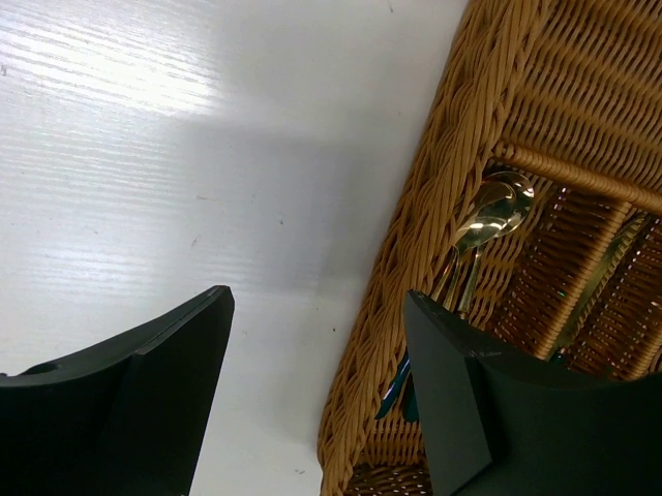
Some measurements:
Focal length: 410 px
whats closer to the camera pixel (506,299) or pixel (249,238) pixel (249,238)
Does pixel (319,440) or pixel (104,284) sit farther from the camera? pixel (319,440)
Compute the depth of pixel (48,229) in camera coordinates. 21.1 centimetres
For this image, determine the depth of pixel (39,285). 22.2 centimetres
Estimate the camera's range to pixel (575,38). 22.3 centimetres
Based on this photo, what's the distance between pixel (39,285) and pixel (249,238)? 11.8 centimetres
